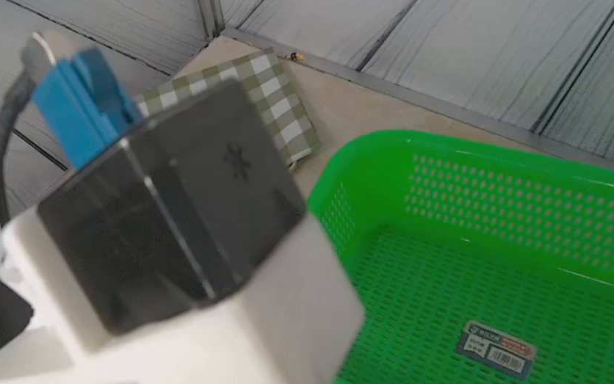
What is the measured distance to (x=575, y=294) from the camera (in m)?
0.522

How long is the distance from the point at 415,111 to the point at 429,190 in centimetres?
15.7

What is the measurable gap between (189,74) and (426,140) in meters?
0.372

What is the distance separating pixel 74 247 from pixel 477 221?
512mm

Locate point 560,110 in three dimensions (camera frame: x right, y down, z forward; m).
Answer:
(0.251, -0.077, 0.639)

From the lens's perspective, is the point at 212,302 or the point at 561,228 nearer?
the point at 212,302

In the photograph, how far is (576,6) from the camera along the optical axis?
57.4 centimetres

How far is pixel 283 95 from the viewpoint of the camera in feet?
2.294

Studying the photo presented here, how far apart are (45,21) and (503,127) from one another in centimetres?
58.4

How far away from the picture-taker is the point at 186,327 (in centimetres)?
6.7

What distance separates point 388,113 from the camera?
2.239 ft

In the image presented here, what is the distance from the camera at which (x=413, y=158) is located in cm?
53.8

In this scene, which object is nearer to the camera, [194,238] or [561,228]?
[194,238]

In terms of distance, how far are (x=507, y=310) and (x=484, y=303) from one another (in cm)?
1.8

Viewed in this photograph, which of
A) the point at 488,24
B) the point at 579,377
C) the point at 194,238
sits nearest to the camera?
the point at 194,238

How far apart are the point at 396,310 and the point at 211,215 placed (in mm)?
473

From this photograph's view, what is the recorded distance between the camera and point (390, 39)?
70.3 centimetres

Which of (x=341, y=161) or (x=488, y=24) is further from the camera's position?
(x=488, y=24)

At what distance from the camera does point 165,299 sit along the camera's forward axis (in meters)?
0.068

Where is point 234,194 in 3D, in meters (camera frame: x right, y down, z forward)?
(-0.011, 0.000, 0.072)

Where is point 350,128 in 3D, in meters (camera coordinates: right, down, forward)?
(0.045, -0.071, 0.671)

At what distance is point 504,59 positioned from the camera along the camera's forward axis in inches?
25.28

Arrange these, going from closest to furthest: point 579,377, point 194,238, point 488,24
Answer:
point 194,238, point 579,377, point 488,24
